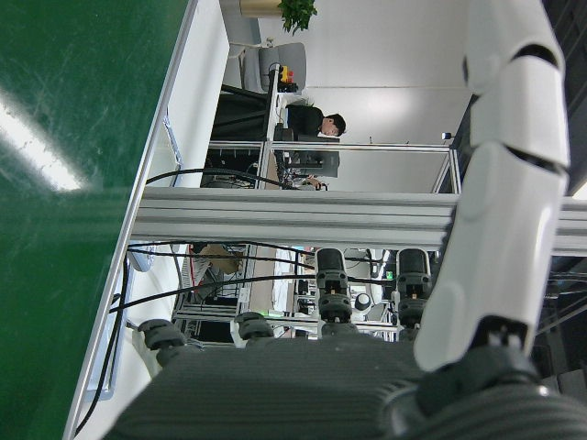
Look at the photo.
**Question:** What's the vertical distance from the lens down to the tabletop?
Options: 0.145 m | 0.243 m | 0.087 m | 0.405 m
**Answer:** 0.145 m

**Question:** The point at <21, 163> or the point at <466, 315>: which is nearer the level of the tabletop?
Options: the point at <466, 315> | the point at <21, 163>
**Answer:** the point at <21, 163>

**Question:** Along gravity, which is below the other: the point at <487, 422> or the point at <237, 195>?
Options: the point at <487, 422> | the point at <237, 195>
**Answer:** the point at <237, 195>

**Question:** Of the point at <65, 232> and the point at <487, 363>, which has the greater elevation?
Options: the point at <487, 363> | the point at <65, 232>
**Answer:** the point at <487, 363>

